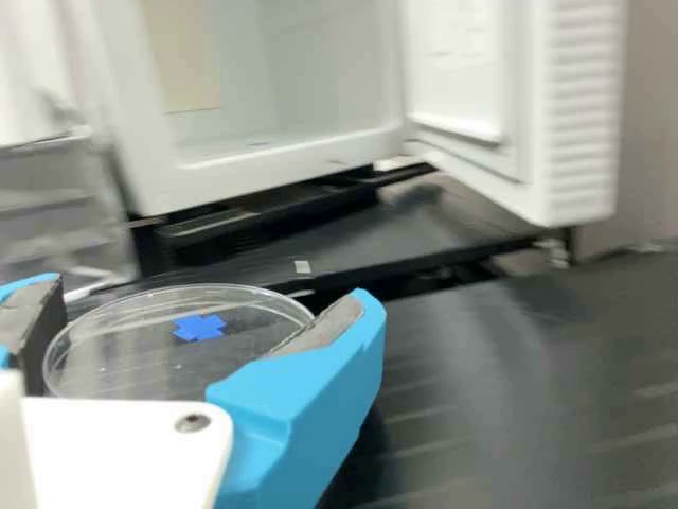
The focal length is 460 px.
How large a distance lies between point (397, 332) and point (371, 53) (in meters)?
0.412

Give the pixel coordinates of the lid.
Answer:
[137, 355]

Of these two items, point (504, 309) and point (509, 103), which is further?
point (509, 103)

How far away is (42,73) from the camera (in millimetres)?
380

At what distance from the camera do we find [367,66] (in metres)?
0.544

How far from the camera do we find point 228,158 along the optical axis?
0.415 metres

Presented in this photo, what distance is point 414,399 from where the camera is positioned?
17.6 cm

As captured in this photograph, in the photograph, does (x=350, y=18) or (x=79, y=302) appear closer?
(x=79, y=302)

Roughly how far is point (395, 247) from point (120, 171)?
0.773 feet

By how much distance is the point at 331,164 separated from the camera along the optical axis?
1.589 ft

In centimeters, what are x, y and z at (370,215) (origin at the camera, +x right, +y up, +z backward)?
(2.6, 3.7, -44.3)

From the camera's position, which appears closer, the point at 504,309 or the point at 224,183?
the point at 504,309

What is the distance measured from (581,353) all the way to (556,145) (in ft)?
0.356

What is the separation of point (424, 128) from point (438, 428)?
38.4 centimetres

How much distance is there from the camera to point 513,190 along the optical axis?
28.3 centimetres

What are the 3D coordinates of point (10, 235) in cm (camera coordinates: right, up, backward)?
(-23.0, 1.3, -32.3)

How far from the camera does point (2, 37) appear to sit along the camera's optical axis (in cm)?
30.7

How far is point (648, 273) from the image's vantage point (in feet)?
0.816
